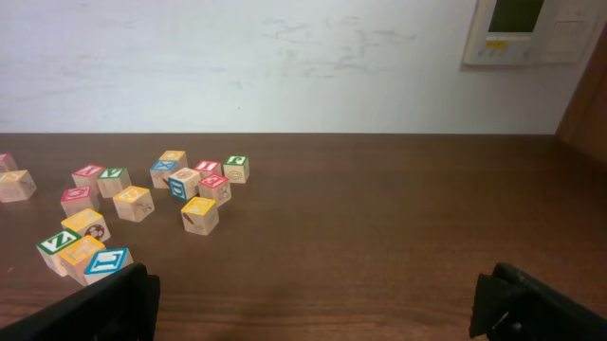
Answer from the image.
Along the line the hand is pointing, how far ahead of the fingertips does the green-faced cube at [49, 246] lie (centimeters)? roughly 17 cm
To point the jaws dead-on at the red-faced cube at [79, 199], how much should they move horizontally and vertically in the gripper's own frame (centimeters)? 27 cm left / 11 cm down
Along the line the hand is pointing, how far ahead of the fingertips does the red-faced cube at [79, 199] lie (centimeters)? roughly 24 cm
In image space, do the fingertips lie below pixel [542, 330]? no
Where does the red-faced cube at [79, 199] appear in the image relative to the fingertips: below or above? above
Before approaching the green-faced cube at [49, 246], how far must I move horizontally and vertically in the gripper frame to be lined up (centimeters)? 25 cm left / 12 cm down
